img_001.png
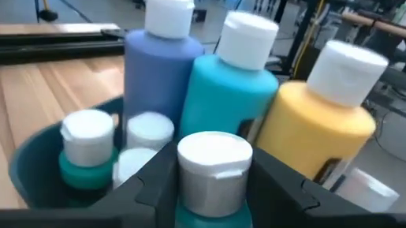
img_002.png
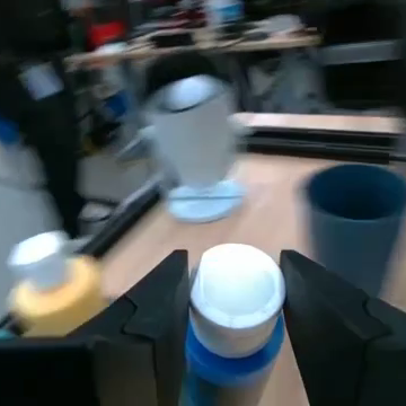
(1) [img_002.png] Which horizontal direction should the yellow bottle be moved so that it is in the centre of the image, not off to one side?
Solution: right
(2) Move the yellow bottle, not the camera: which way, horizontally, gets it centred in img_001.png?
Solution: left
